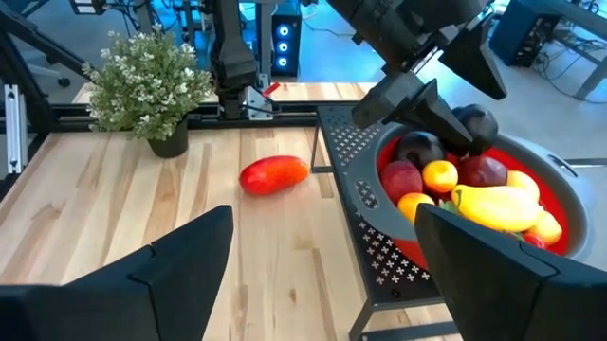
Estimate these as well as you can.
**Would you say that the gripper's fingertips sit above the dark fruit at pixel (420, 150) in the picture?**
no

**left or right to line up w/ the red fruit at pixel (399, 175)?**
right

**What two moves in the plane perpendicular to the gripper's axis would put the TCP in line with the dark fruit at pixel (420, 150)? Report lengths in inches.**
4.3 to the right, then 1.4 down

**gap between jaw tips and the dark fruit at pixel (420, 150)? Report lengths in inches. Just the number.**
9.1

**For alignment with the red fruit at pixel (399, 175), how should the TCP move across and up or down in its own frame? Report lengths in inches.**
3.1 to the right, then 1.9 down

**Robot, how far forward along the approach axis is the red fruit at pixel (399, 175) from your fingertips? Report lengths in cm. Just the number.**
16.5

